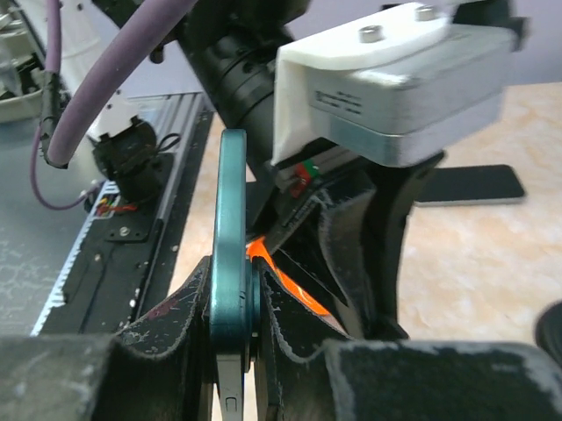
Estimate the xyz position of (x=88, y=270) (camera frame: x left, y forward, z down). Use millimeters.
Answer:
(273, 513, 85)

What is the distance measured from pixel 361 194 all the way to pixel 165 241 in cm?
46.0

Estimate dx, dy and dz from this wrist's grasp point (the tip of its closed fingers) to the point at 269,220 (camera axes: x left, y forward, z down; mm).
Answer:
(-11, 49, -16)

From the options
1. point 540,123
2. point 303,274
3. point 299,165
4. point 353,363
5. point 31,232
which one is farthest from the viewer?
point 540,123

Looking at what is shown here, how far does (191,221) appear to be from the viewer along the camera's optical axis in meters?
0.57

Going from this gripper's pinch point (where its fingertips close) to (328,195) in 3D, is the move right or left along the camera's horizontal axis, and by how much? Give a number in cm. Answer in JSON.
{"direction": "right", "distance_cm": 3.5}

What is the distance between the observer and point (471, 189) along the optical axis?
55.2 centimetres

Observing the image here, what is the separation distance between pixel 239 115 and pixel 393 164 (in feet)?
0.33

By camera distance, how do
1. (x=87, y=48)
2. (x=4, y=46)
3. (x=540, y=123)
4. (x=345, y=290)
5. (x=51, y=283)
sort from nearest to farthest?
(x=345, y=290) < (x=87, y=48) < (x=51, y=283) < (x=540, y=123) < (x=4, y=46)

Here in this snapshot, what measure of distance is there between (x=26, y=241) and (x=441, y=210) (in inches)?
24.46

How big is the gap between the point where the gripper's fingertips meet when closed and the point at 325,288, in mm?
77

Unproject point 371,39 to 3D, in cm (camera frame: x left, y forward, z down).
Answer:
(-2.3, 9.8, -4.3)

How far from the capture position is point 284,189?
15.0cm

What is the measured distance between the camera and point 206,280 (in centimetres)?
11.2

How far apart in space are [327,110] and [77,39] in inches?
16.09

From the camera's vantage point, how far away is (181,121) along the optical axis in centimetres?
74.8

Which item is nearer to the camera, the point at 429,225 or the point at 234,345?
the point at 234,345

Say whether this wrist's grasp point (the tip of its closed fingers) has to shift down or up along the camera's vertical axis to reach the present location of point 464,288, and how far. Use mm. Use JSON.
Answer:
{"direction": "down", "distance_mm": 71}

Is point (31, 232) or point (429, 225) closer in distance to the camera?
point (429, 225)

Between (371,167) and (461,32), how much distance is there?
2.65 inches

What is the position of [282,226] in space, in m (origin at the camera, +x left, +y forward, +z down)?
(0.000, 0.188, 0.008)

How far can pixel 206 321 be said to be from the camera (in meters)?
0.09

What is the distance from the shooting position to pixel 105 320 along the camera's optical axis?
0.46m

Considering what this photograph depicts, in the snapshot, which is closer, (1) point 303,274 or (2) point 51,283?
(1) point 303,274

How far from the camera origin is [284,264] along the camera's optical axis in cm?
21.8

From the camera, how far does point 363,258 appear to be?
0.20m

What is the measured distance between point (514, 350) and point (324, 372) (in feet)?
0.06
